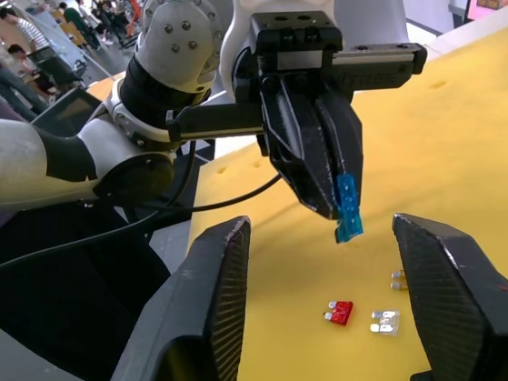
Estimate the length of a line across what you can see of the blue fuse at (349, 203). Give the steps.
Real span ≈ 1.9 cm
Edges: (349, 174), (349, 240)
Span in the image = 240 - 174 = 66 px
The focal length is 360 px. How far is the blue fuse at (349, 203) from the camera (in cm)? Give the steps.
Distance from the camera = focal length × real span / span in the image = 360 × 1.9 / 66 = 10.4 cm
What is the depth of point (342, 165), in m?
0.105
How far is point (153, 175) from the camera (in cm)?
28.4
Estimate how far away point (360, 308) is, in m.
0.260
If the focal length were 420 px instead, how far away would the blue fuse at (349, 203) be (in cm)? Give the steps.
Distance from the camera = focal length × real span / span in the image = 420 × 1.9 / 66 = 12.1 cm
